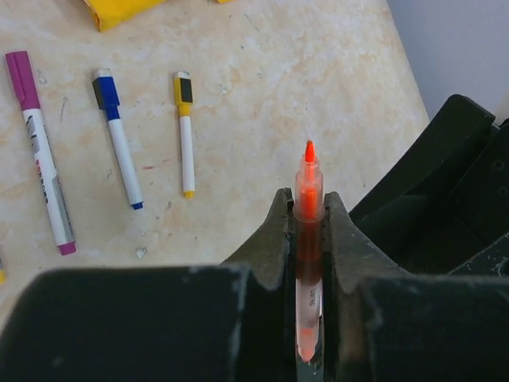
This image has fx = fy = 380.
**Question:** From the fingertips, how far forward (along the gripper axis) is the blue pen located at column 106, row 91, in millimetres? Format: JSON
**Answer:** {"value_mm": 133}

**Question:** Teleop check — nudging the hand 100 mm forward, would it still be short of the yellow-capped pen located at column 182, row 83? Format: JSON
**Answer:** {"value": true}

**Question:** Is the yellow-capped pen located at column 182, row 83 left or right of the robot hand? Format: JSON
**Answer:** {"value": "left"}

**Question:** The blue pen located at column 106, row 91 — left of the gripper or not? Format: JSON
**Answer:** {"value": true}

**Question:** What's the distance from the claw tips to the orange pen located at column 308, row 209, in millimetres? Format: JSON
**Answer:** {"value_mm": 36}

